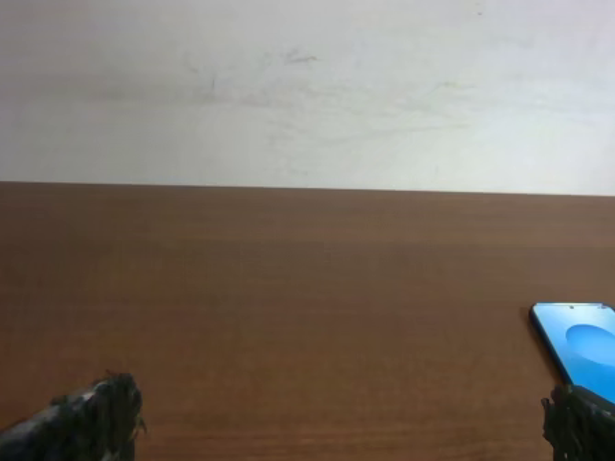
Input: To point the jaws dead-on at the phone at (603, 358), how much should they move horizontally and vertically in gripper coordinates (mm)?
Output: Right: 193 mm / down: 154 mm
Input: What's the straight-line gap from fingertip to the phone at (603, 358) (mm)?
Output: About 316 mm
